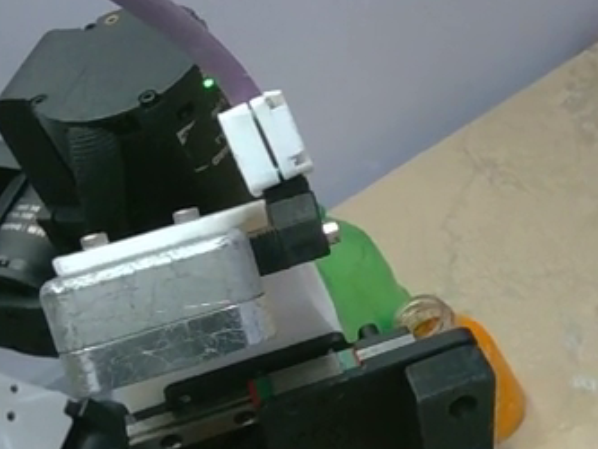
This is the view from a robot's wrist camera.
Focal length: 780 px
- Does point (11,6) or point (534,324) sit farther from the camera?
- My answer is point (11,6).
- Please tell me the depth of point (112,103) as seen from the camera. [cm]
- It's about 22.3cm away.
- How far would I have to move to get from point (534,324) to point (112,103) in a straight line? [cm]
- Just about 42.2cm.
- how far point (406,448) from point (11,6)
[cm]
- approx 56.0cm
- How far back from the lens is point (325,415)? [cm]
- Estimated at 20.2cm.
